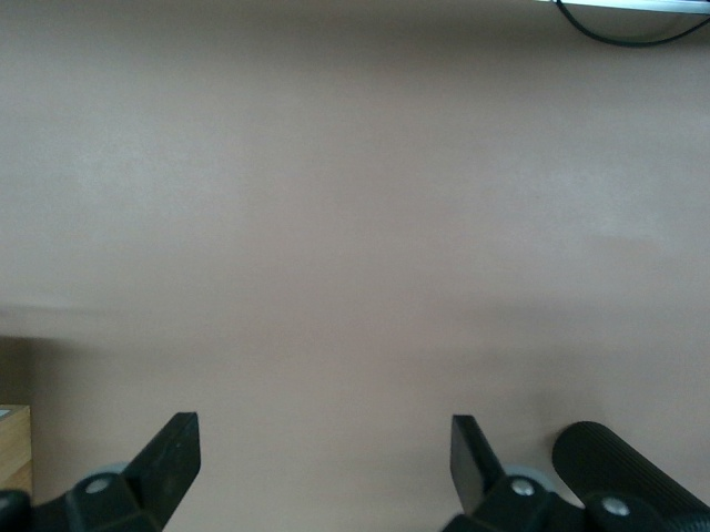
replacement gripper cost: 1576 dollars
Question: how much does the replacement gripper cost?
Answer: it costs 1576 dollars.

Question: 920 mm: is point (617,87) farther than that from the camera? Return a boolean.
Answer: False

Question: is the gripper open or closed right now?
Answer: the gripper is open, with a wide gap between its two fingers.

Question: Camera-to-black ribbed cylinder @ (632,470) range? Answer in a sentence.
Answer: The depth is 466 mm.

Question: Give me the range from the camera to point (460,489). Tell me briefly.
Answer: Around 134 mm.

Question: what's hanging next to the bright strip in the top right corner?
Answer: a thin dark cable curves down just below the bright strip.

Question: Find the depth of point (205,177). Answer in a sentence.
Answer: It's about 529 mm away.

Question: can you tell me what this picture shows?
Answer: it shows two black gripper fingers in front of a plain pale surface, with a bit of light wood at the left edge and a dark cable at the top right.

